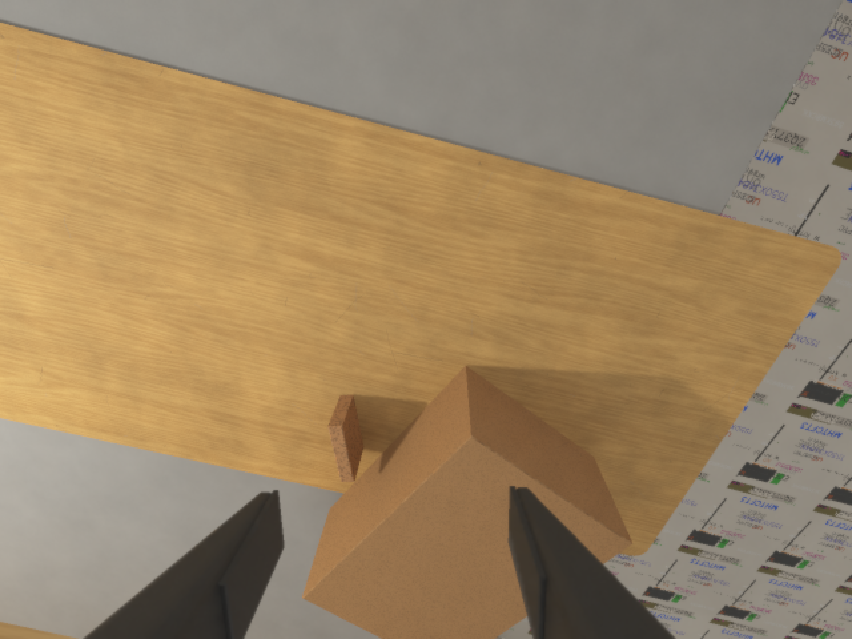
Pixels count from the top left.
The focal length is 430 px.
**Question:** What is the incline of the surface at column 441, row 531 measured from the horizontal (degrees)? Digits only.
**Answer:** 0

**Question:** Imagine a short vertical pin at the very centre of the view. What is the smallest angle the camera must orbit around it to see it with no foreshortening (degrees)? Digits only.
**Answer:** 66

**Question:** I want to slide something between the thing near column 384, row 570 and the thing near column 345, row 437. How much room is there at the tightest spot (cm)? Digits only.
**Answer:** 1.7

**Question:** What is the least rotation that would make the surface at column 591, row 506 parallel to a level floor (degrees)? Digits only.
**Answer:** 89

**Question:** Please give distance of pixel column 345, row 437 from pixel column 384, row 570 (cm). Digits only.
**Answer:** 10.0

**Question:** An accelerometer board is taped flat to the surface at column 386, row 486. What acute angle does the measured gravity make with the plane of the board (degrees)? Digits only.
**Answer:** 0

